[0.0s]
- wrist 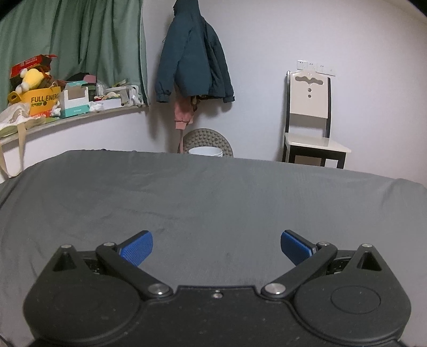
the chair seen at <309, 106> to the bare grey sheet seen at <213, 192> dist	139.9 cm
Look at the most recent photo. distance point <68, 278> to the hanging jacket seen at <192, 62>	139.0 cm
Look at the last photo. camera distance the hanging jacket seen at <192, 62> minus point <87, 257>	106.5 cm
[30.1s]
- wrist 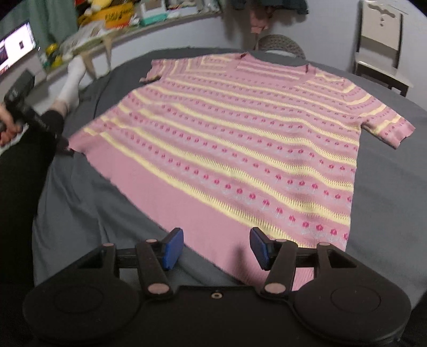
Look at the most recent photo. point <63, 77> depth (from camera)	52.2 cm
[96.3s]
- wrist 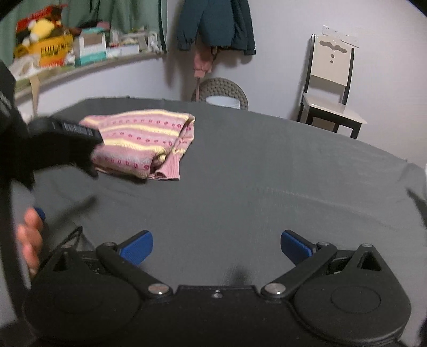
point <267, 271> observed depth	19.8 cm
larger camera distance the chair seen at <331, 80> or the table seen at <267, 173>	the chair
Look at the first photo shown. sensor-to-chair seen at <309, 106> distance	137.9 cm
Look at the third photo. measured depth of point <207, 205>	26.7 cm
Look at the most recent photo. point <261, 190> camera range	30.0 cm
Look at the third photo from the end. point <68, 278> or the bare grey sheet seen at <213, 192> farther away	the bare grey sheet seen at <213, 192>
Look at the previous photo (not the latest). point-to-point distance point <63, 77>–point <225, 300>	89.9 cm
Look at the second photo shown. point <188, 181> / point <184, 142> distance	7.6 cm
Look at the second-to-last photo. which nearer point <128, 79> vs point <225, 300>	point <225, 300>
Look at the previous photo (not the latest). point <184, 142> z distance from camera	30.0 cm
